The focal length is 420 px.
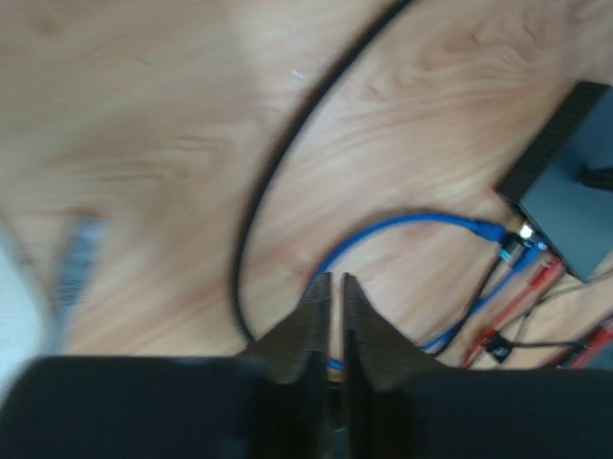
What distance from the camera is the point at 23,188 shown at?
0.183m

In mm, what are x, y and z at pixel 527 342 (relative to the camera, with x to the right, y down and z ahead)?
(231, 118, 413)

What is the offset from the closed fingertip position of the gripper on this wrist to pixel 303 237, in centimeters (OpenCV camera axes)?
(-1.2, -1.6, 10.0)

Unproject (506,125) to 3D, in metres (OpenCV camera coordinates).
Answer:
(0.137, -0.072, 0.274)

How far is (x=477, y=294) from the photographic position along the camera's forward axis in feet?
1.109

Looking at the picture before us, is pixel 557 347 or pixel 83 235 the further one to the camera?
pixel 557 347

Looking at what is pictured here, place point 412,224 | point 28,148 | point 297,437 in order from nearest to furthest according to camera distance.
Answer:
point 297,437 < point 28,148 < point 412,224

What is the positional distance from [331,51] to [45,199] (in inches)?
5.85

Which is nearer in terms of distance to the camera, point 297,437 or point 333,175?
point 297,437

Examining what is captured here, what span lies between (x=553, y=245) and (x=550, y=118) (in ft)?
0.322

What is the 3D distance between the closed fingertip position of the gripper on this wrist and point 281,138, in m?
0.099

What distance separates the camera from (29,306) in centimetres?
20.1

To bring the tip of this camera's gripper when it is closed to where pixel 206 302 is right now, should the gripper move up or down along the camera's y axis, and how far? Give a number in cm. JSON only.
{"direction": "down", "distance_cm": 2.1}

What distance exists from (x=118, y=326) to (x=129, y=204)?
0.070m

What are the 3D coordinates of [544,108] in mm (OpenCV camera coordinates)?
(169, -86, 281)

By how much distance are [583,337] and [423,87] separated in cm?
40.5

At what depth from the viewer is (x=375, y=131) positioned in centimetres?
23.7

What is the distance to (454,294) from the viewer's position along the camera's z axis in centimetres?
33.0

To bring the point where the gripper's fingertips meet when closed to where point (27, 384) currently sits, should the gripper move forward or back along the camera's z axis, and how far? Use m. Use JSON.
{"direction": "back", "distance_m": 0.115}

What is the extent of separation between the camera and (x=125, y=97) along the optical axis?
0.600ft

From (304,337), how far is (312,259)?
17.1 cm

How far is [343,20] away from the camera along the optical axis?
203mm

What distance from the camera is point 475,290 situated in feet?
1.111

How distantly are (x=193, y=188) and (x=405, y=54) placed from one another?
134 mm

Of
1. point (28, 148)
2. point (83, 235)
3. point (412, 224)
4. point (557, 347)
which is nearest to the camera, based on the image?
point (28, 148)

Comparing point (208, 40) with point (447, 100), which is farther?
point (447, 100)

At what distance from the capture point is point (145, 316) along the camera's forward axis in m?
0.230
